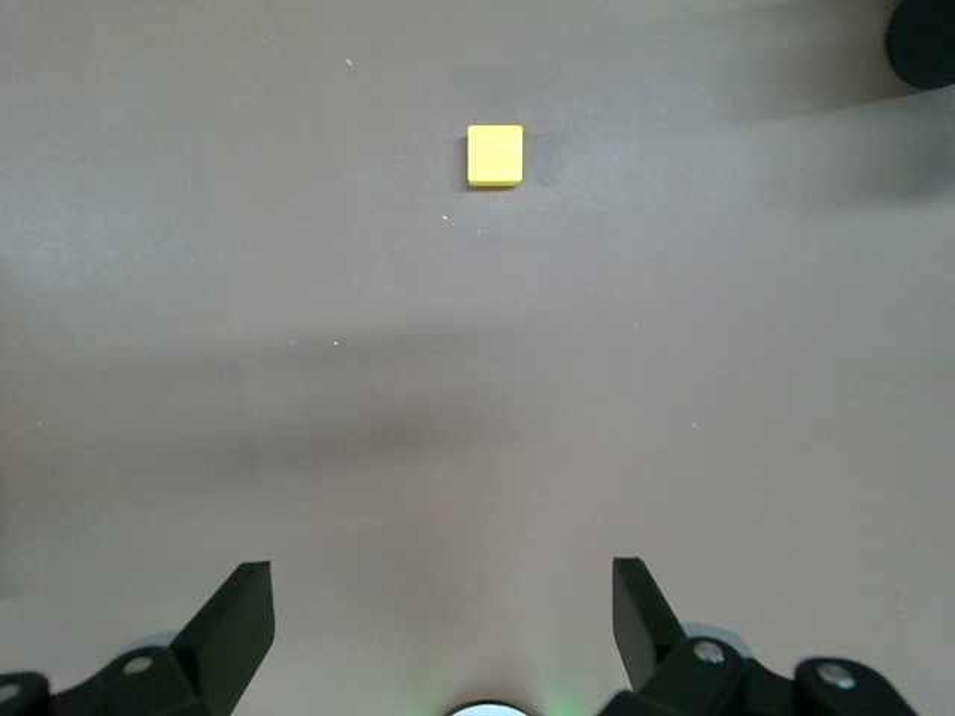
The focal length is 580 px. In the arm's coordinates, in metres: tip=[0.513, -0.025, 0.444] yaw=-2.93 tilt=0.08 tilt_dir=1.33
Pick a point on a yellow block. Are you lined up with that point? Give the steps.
Yellow block: pixel (496, 145)
Where the gripper would land: (480, 338)
Error right in the picture ~ 0.017 m
Error up in the picture ~ 0.185 m
Picture right, in the arm's axes = (cos(yaw), sin(yaw)) = (cos(-2.93), sin(-2.93)) = (-0.978, -0.210)
Picture up, in the arm's axes = (-sin(yaw), cos(yaw)) = (0.210, -0.978)
Move = error right * picture right + error up * picture up = 0.017 * (-0.978, -0.210) + 0.185 * (0.210, -0.978) = (0.022, -0.184) m
Target = tip + move = (0.513, -0.025) + (0.022, -0.184) = (0.535, -0.209) m
Distance to move = sqrt(0.022**2 + (-0.184)**2) = 0.185 m
Lined up (within 0.02 m)? 0.185 >= 0.02, so no
